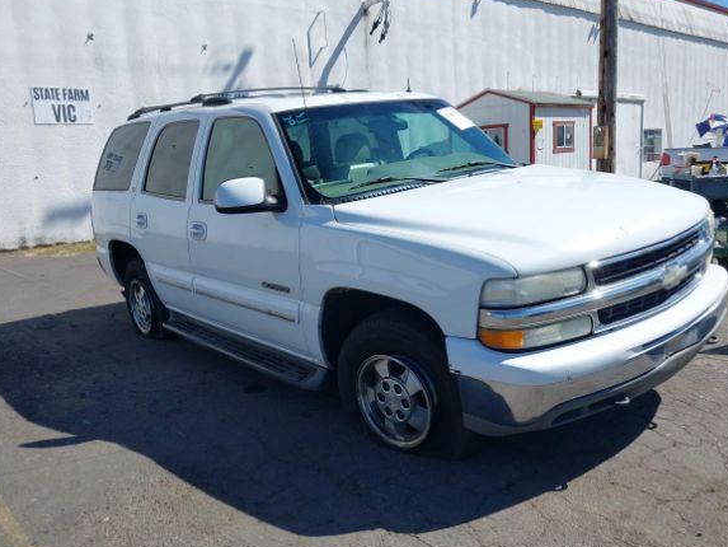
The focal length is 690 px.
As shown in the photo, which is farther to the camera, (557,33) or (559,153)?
(557,33)

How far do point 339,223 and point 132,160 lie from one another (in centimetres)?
288

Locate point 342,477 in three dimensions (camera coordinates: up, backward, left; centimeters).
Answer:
(-103, -352, 11)

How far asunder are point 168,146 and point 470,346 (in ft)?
10.6

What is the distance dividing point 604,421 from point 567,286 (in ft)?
4.43

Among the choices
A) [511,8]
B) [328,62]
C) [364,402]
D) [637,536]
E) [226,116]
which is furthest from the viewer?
[511,8]

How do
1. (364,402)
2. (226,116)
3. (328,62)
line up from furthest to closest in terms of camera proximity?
1. (328,62)
2. (226,116)
3. (364,402)

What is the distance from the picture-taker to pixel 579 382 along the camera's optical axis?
2.95 metres

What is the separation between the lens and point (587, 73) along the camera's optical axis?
72.5ft

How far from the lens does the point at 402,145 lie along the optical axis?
172 inches

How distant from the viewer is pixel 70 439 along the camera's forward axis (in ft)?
13.5

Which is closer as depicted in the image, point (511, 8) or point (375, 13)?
point (375, 13)

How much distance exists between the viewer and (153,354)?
18.8 ft

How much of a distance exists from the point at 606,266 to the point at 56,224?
11.4 m

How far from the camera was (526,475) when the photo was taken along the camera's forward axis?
136 inches

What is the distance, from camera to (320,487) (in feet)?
11.3

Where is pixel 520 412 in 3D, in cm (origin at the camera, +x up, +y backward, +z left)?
(-59, -296, -66)

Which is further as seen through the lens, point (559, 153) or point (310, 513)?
point (559, 153)

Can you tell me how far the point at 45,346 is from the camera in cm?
611

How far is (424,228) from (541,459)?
4.50 ft

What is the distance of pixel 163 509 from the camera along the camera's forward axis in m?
3.32

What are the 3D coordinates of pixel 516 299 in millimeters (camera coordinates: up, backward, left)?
(-109, -2911, -639)

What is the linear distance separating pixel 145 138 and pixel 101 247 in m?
1.37
